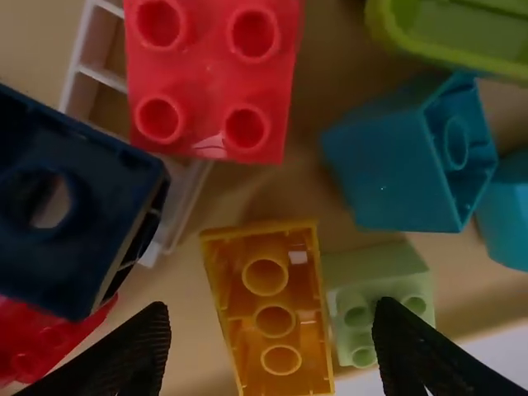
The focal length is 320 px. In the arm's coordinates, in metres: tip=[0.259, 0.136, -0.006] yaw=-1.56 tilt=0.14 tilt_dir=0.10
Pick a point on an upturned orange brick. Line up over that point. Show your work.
Upturned orange brick: at (274, 321)
Where the gripper would land: (272, 318)
Gap right in the picture ~ 0.000 m
Gap up in the picture ~ 0.004 m
Picture right, in the arm's axes = (cos(yaw), sin(yaw)) = (cos(-1.56), sin(-1.56)) = (0.011, -1.000)
Picture up, in the arm's axes = (-sin(yaw), cos(yaw)) = (1.000, 0.011)
Move = gap right * picture right + gap up * picture up = 0.000 * (0.011, -1.000) + 0.004 * (1.000, 0.011) = (0.004, 0.000) m
New position = tip + move = (0.259, 0.136) + (0.004, 0.000) = (0.263, 0.136) m
Distance to move = sqrt(0.004**2 + 0.000**2) = 0.004 m
Lined up to begin with (within 0.02 m)? 0.004 < 0.02, so yes
